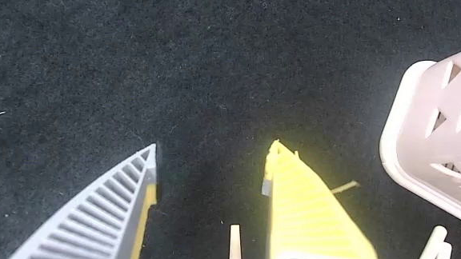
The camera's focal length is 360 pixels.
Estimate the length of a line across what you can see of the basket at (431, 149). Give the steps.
Actual span ≈ 7.3 cm
Edge pixels: (421, 61), (421, 197)
Apparent span = 197 - 61 = 136 px
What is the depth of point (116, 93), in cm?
17.1
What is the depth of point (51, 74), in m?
0.17
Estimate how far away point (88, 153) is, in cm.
16.2
